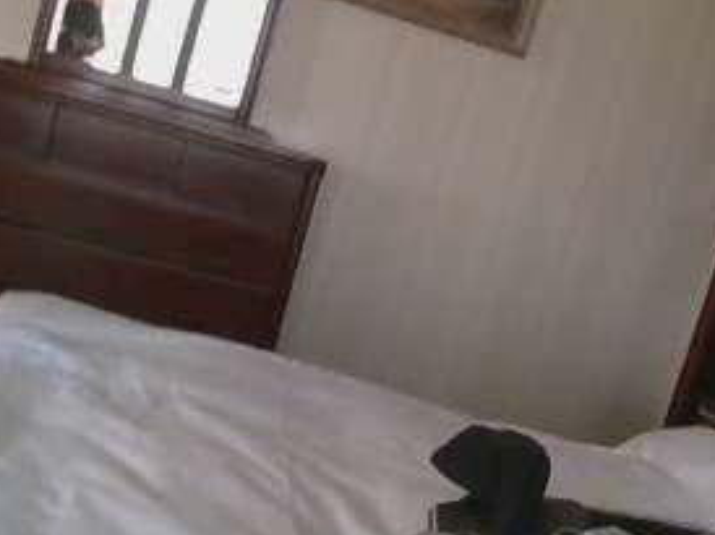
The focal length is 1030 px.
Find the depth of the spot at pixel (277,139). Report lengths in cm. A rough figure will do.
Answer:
About 345 centimeters.
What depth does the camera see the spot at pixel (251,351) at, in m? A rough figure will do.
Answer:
Approximately 1.57 meters.
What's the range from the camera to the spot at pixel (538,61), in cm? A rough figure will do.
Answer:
Somewhere near 353 centimeters.
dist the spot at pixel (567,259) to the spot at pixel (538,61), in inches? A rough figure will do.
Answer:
They're about 28 inches apart.
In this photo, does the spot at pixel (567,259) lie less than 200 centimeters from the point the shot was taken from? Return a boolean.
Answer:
False
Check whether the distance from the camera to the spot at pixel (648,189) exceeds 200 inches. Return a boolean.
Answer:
False
